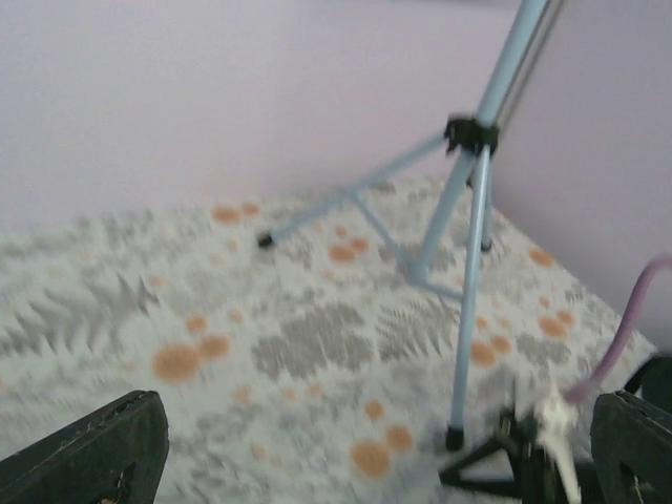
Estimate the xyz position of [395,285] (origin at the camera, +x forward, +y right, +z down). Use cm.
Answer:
(64.4, 8.5, 4.7)

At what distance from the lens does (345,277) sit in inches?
25.09

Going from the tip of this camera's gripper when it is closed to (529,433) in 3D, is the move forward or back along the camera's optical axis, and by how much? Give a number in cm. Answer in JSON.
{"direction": "forward", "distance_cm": 17.5}

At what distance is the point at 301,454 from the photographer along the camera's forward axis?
17.10 inches

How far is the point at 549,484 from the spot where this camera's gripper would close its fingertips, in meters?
0.240

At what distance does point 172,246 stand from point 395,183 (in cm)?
43.3

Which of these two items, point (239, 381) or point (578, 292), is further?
point (578, 292)

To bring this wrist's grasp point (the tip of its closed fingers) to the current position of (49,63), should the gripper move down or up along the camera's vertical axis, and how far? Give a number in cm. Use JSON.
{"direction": "up", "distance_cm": 22.9}

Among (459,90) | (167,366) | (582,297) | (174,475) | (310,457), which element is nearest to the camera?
(174,475)

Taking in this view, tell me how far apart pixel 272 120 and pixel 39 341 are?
1.285ft

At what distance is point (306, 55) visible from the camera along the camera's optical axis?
0.617 metres

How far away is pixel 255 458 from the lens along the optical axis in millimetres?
423

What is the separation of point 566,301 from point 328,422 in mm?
451

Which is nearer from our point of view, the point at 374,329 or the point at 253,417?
the point at 253,417

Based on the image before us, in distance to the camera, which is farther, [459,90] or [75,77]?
[459,90]

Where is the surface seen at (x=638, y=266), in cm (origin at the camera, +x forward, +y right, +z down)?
(70.6, 49.8, 2.3)

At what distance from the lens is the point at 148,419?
0.304 feet

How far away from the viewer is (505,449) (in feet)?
1.115

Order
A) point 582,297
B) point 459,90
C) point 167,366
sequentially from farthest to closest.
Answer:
point 459,90, point 582,297, point 167,366

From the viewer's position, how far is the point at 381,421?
47.5 cm

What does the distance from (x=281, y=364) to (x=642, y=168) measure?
625 millimetres

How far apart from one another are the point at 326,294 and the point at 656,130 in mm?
559

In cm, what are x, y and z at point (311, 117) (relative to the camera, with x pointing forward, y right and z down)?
(68.8, -3.6, -20.3)

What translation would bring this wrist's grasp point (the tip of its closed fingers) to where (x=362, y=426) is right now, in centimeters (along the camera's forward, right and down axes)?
(37.2, 1.9, 14.6)

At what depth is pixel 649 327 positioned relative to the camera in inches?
27.61

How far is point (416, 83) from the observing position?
741 mm

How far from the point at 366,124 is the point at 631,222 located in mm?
464
